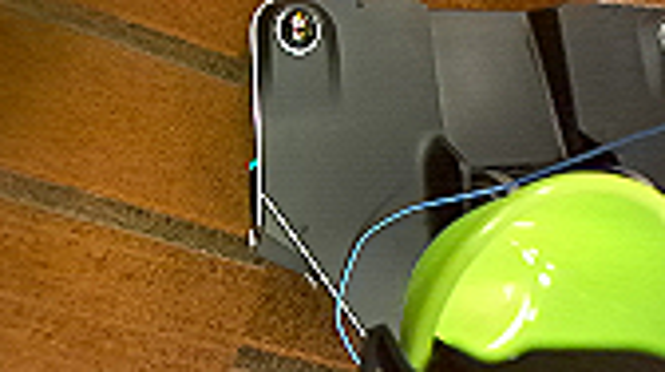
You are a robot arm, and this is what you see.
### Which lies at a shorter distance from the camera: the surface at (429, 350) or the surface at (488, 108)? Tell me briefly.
Looks like the surface at (429, 350).

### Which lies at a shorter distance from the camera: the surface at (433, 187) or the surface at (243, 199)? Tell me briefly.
Looks like the surface at (433, 187).

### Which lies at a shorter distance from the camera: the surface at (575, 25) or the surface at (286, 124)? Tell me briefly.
Looks like the surface at (286, 124).

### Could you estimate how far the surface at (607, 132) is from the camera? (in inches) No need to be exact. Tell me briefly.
Roughly 20 inches from the viewpoint.

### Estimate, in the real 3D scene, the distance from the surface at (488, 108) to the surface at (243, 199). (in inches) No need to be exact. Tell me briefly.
roughly 18 inches

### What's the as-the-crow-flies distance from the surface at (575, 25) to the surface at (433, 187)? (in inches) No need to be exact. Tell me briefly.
Best guess: 13 inches.

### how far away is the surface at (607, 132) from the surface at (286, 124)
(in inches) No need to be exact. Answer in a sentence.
It comes to 18 inches.

